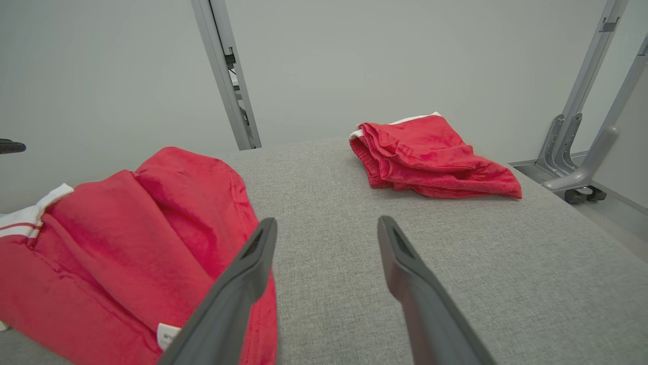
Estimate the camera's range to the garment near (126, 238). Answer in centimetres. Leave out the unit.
20.1
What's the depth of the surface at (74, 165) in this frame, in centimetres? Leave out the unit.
67.0
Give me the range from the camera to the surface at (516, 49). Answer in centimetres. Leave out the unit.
66.7
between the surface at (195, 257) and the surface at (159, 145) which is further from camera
surface at (159, 145)
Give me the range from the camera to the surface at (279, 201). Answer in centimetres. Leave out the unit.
27.8
